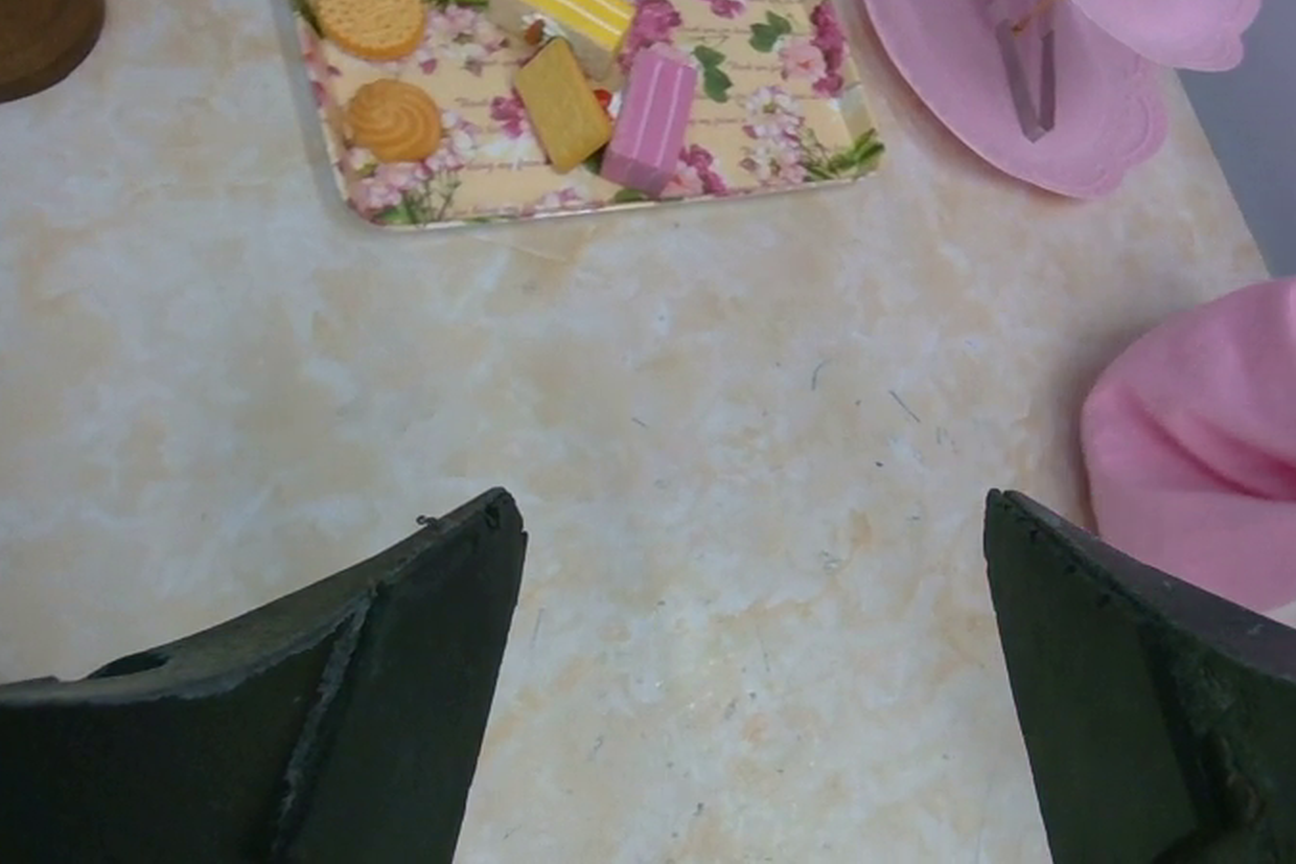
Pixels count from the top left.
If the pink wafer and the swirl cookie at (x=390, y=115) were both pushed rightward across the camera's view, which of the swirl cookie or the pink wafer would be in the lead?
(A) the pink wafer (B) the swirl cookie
(A) the pink wafer
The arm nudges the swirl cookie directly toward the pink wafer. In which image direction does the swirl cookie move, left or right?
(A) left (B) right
(B) right
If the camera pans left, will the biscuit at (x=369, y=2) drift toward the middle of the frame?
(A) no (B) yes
(B) yes
